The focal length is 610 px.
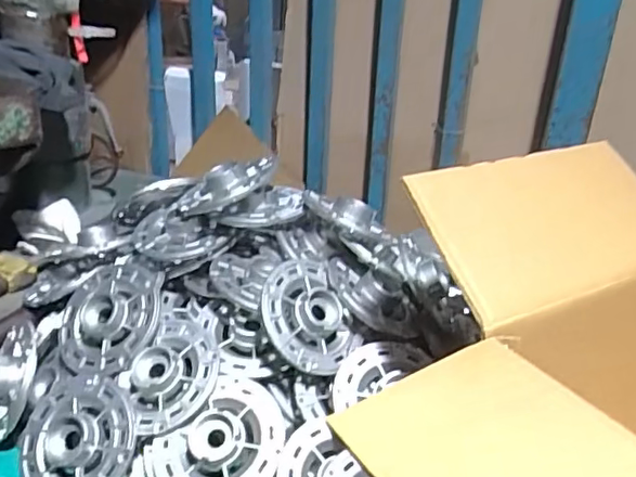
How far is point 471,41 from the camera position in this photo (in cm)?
90.2

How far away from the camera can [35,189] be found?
2.702 ft

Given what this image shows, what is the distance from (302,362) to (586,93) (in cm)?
59.4

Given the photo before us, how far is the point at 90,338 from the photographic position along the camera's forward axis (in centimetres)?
59.0

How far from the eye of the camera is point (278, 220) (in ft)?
1.991

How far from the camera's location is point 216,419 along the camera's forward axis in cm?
52.2

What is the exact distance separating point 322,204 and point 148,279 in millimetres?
186

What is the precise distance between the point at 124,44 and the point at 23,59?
41.3cm

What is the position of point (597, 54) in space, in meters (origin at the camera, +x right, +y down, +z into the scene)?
(0.384, -0.252, 0.832)

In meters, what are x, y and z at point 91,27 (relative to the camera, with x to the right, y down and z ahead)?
(-0.304, -0.283, 0.819)

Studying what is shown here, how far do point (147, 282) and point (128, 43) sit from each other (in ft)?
2.242

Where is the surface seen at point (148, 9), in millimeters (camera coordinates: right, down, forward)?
(-299, -406, 1079)

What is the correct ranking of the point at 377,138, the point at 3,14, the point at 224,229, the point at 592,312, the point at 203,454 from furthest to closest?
the point at 377,138
the point at 3,14
the point at 224,229
the point at 203,454
the point at 592,312

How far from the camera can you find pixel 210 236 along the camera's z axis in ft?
2.017

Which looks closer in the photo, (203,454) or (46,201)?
(203,454)

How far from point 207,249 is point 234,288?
0.061 m

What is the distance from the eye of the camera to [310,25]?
111.1 centimetres

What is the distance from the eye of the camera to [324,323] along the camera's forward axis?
0.562m

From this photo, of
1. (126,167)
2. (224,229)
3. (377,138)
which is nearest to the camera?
(224,229)

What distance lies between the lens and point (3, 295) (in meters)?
0.697

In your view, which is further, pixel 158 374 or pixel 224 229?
pixel 224 229

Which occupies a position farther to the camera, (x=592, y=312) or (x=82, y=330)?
(x=82, y=330)

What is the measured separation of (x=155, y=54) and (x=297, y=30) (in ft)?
0.872
